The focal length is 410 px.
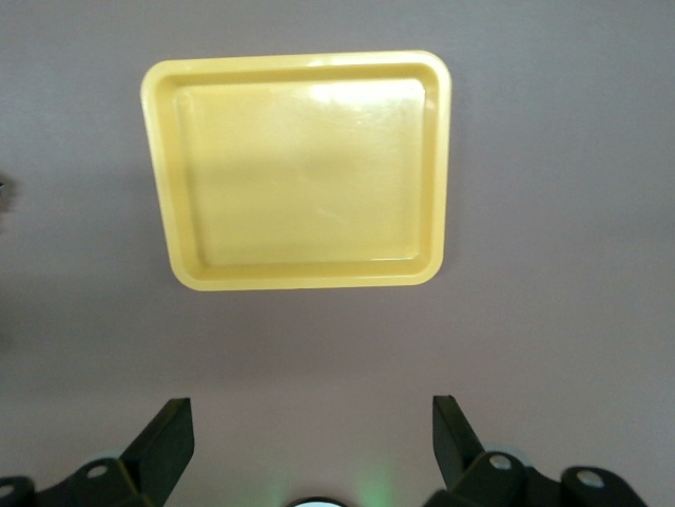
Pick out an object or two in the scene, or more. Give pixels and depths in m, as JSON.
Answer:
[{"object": "yellow tray", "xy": [305, 276], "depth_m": 0.506}]

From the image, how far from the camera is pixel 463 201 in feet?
1.619

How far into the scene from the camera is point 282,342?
0.563 meters

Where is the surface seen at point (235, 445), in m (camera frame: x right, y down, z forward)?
(-0.160, 0.291, 0.623)

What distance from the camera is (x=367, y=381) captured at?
1.904ft

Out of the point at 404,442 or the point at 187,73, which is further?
the point at 404,442

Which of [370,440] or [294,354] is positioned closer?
[294,354]

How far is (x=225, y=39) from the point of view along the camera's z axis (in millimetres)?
441

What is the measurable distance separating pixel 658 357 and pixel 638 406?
82 mm

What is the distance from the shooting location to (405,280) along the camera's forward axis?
1.648 ft

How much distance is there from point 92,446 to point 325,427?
36.7cm

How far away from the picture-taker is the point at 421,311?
1.780 ft

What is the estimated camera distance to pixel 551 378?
57.3cm

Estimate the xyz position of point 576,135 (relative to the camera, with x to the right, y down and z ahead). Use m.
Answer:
(0.272, -0.137, 0.466)

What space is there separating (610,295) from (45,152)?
0.730m

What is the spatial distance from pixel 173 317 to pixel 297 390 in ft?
0.662

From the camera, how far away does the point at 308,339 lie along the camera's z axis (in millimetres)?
560
